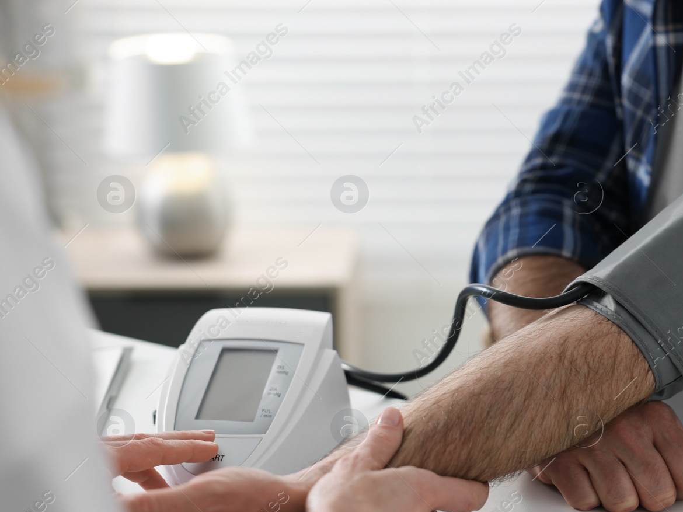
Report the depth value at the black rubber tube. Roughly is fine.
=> 77 cm
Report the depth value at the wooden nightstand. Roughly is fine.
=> 169 cm
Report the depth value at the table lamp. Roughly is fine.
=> 162 cm
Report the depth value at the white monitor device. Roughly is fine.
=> 71 cm
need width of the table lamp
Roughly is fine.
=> 22 cm
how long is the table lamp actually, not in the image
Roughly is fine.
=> 35 cm
